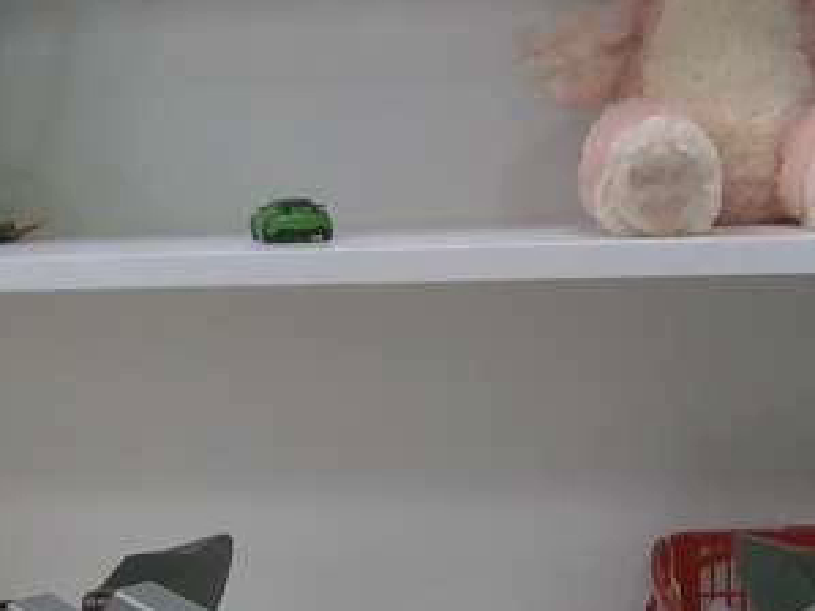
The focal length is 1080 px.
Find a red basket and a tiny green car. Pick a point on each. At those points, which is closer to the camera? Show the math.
Red basket: at (693, 565), depth ~ 76.8 cm
Tiny green car: at (282, 219), depth ~ 60.2 cm
Compare the depths: 60.2 < 76.8
Closer to the camera: tiny green car
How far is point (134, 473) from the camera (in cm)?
83.4
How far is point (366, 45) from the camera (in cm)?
76.5
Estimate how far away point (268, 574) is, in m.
0.832
